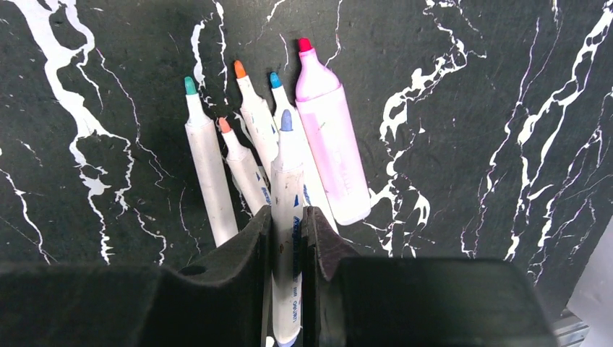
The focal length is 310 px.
Q: Depth to the thick pink marker at x=328, y=141, please. Give it in cm.
A: 15.5 cm
Q: Depth to the white-barrelled pen at x=287, y=181, please. Give it in cm.
A: 11.3 cm
Q: Depth to the surface at x=16, y=213, please. Give it in cm.
A: 13.9 cm
Q: Depth to the surface at x=182, y=224, please. Give it in cm.
A: 16.5 cm
